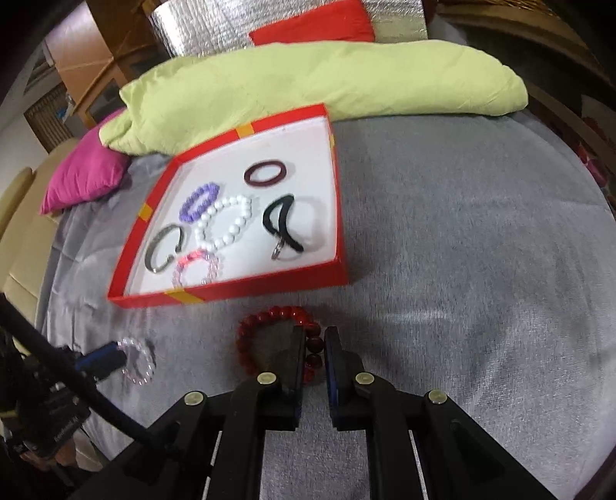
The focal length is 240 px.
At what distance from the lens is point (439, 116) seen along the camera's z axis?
0.247 metres

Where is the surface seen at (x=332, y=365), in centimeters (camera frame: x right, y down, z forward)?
(0.8, 3.7, 8.7)

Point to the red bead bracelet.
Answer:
(270, 331)

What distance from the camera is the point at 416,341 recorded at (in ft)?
0.417

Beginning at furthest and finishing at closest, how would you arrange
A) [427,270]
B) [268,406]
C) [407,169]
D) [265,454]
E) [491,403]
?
[407,169]
[427,270]
[265,454]
[491,403]
[268,406]

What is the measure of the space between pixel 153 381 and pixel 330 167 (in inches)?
10.45

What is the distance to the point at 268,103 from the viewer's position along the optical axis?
287 millimetres

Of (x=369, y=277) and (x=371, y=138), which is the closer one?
(x=369, y=277)

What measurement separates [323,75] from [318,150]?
0.137m

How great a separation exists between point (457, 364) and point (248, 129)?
371 millimetres

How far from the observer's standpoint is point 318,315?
15.2cm

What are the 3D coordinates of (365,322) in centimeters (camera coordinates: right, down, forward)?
(3.3, 3.2, 14.2)

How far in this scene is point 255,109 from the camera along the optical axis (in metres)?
0.295

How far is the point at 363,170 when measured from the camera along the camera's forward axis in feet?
0.702

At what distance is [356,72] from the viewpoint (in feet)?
0.755

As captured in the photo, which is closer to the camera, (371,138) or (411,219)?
(411,219)

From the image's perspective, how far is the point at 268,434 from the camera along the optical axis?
0.398 feet

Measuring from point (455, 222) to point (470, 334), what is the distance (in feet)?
0.297
